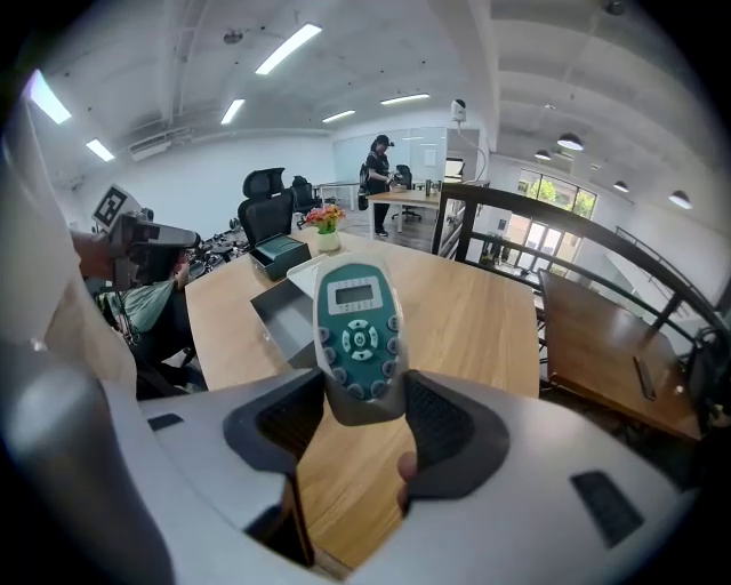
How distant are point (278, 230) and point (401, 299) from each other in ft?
3.757

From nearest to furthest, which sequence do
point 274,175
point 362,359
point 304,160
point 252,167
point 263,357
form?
point 362,359, point 263,357, point 274,175, point 252,167, point 304,160

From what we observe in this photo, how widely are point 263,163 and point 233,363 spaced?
6358 millimetres

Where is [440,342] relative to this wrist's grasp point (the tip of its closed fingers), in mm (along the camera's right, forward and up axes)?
(168, 236, -61)

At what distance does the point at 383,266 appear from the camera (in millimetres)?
111

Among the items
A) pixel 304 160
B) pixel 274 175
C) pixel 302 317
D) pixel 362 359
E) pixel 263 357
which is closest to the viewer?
pixel 362 359

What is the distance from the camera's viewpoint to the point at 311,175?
5441 mm

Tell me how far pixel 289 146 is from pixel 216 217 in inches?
128.88

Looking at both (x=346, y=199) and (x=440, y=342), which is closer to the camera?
(x=440, y=342)

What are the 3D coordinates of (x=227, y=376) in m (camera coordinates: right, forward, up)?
(-0.292, 0.285, -0.187)

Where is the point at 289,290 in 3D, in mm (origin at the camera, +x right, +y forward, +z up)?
(-215, 465, -6)

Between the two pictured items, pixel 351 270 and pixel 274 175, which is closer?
pixel 351 270

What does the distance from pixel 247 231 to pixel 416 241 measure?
245.9cm

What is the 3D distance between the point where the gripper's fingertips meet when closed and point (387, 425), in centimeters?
20.4

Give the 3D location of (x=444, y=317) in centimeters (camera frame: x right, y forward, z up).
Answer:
(19.5, 39.8, -7.0)

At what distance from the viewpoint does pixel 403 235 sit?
2.949 metres

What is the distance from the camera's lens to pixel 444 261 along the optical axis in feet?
2.043

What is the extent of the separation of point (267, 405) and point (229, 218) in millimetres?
6134

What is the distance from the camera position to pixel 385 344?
9.5 cm

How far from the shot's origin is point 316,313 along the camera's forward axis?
0.332 feet

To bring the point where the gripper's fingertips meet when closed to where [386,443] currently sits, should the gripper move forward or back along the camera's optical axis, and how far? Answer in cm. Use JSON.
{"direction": "forward", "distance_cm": 9.7}

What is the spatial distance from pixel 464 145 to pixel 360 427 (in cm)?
563.9

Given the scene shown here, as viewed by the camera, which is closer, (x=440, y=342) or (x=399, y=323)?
(x=399, y=323)

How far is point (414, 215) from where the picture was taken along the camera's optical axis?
3.630 m

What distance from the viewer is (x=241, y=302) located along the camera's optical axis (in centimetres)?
48.3

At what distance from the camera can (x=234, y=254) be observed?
260.6cm

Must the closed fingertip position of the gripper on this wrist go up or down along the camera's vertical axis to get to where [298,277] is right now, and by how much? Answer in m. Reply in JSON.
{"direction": "up", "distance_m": 0.085}
